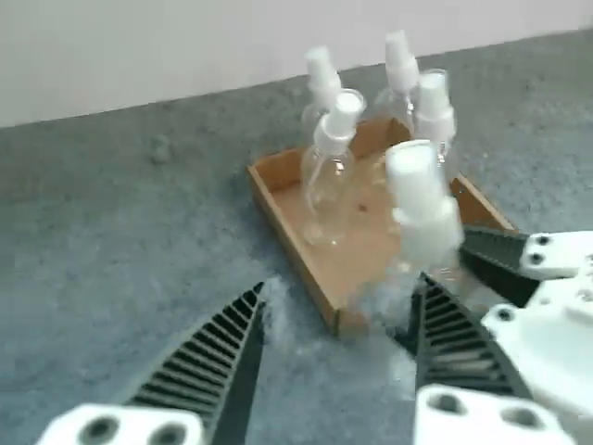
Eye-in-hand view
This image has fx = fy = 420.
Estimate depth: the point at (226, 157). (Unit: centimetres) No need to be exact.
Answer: The depth of the point at (226, 157) is 41 centimetres.
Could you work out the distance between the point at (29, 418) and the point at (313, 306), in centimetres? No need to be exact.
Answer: From the point at (29, 418) to the point at (313, 306) it is 21 centimetres.
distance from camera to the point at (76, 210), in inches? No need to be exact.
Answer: The camera is separated from the point at (76, 210) by 15 inches.
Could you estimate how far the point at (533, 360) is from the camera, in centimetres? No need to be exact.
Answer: From the lens, the point at (533, 360) is about 13 centimetres away.
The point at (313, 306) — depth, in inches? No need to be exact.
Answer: Looking through the camera, the point at (313, 306) is about 13 inches away.
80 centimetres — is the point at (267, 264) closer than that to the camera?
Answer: yes
